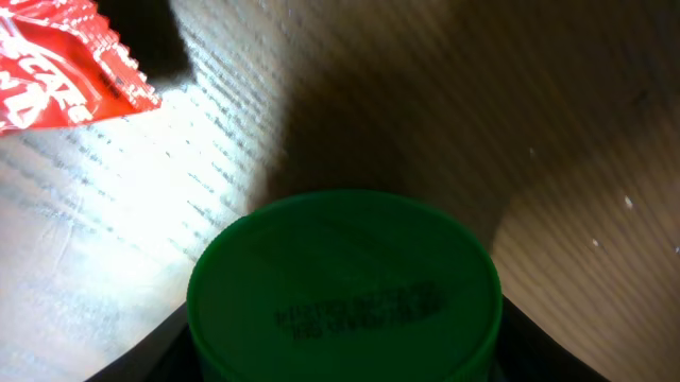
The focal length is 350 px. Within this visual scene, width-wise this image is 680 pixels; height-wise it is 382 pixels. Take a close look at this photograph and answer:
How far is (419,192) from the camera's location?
0.360 ft

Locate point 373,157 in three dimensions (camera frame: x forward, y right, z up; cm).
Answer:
(10.3, 1.1, 0.9)

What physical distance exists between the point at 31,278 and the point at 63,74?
8.5 cm

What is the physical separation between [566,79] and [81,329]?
0.186 metres

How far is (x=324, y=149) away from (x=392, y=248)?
0.121ft

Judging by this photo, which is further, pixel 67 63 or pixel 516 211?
pixel 516 211

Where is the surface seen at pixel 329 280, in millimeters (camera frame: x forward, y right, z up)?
(73, -1, -19)

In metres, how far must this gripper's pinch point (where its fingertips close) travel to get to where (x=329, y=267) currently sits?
0.026

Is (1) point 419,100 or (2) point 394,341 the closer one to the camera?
(2) point 394,341

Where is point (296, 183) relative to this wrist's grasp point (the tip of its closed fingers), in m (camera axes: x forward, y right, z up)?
(0.010, -0.012, 0.037)

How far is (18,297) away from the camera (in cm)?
12.1

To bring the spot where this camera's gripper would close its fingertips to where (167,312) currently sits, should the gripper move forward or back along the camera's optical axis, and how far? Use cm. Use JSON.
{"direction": "forward", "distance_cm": 3.4}

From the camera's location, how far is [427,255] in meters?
0.077

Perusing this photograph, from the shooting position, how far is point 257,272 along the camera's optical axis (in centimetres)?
7.5

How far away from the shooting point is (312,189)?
0.107 meters

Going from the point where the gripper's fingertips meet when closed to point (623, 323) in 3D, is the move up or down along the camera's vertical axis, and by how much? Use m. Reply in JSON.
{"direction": "down", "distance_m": 0.024}

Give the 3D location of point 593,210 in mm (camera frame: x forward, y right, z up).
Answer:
(118, 88, -7)

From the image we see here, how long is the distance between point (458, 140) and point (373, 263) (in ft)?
0.160

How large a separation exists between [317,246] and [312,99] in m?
0.040

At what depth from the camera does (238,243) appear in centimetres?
8.2

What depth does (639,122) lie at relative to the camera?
0.335 ft

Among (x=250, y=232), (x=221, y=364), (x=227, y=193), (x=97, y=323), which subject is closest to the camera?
(x=221, y=364)

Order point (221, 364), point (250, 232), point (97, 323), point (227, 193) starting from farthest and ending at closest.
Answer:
1. point (97, 323)
2. point (227, 193)
3. point (250, 232)
4. point (221, 364)

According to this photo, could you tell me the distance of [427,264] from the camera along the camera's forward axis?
0.075 m

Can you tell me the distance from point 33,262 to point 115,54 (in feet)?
0.287

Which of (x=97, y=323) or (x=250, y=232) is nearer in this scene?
(x=250, y=232)

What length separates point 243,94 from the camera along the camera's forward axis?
0.091 m
